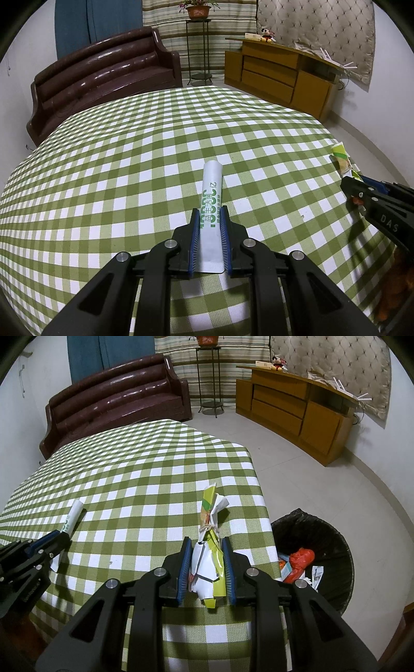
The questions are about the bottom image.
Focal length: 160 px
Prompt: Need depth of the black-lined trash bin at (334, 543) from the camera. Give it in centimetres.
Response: Approximately 23 cm

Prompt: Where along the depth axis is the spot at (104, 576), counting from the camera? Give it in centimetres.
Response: Approximately 11 cm

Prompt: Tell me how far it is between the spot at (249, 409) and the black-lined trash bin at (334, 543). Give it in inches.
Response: Approximately 68 in

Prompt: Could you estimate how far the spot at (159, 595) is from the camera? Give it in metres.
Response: Approximately 0.06 m

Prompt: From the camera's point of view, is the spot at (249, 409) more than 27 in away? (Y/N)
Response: Y

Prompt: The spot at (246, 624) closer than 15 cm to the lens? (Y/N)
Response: Y

